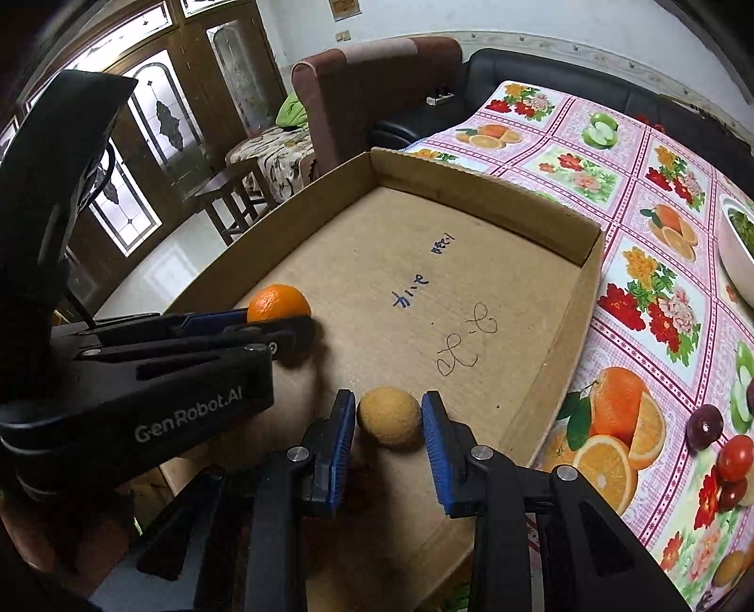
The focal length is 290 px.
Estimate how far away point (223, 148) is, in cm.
216.1
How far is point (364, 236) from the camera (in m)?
0.21
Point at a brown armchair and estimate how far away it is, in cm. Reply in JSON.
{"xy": [347, 88], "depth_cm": 88.0}
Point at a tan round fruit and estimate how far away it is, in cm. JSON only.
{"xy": [389, 413], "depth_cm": 11.1}
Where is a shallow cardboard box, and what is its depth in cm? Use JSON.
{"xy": [506, 298], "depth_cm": 16.1}
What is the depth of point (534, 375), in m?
0.13
